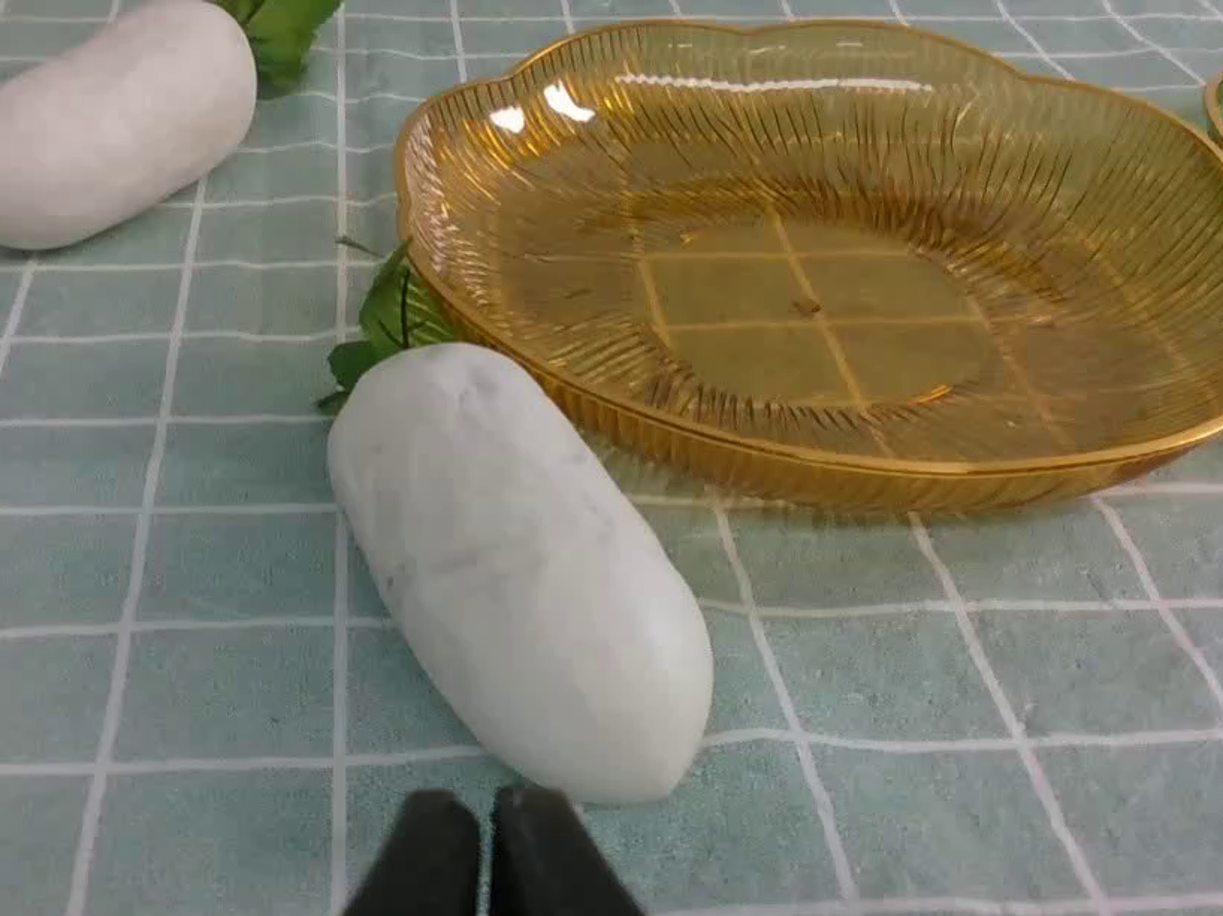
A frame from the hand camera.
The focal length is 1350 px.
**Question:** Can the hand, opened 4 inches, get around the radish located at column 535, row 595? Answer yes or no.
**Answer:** yes

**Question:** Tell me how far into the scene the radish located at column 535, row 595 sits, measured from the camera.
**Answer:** The radish located at column 535, row 595 sits about 24.7 centimetres away.

